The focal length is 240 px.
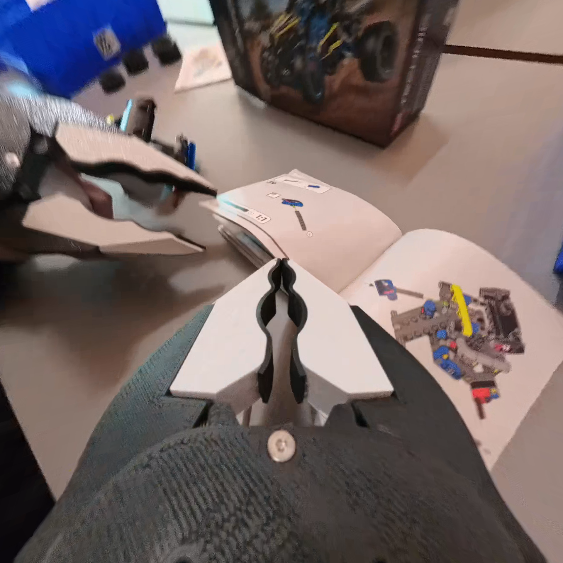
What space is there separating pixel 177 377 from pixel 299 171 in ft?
0.79

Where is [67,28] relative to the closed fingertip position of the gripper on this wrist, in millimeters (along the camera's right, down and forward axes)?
(-368, -422, 254)

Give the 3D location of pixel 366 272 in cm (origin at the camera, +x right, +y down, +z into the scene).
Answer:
(6.4, -0.7, 17.9)

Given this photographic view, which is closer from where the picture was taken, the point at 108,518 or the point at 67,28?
the point at 108,518

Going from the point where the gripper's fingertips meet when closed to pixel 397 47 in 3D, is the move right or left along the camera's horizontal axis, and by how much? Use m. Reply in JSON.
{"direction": "right", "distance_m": 0.086}

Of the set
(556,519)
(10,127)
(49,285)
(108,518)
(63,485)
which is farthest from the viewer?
(49,285)

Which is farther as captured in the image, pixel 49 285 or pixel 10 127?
pixel 49 285

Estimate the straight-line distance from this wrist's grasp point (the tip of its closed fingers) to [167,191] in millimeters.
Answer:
204

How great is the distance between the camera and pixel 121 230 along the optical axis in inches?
6.17

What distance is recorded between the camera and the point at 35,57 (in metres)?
0.40

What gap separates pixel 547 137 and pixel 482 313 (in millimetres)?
197

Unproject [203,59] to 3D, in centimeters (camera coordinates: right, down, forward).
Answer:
(-13.5, -38.5, 41.0)

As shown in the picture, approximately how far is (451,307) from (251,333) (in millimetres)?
140

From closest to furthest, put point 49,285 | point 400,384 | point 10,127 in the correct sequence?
point 400,384 → point 10,127 → point 49,285

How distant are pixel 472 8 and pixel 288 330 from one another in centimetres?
51.3

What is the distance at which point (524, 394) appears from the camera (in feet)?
0.45

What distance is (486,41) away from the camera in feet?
0.95

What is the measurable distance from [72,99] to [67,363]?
525 mm

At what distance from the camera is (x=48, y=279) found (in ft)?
0.83

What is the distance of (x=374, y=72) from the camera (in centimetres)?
19.9

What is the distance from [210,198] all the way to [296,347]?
23.0cm

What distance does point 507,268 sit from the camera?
0.16 meters

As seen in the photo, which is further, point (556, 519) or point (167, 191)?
point (167, 191)

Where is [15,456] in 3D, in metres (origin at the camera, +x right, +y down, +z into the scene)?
(-0.204, 0.134, 0.181)

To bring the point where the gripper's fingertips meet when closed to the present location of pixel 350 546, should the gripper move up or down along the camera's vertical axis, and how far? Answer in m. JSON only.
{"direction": "down", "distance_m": 0.057}

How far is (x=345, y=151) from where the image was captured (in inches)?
10.00

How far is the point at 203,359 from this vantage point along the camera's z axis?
0.238ft
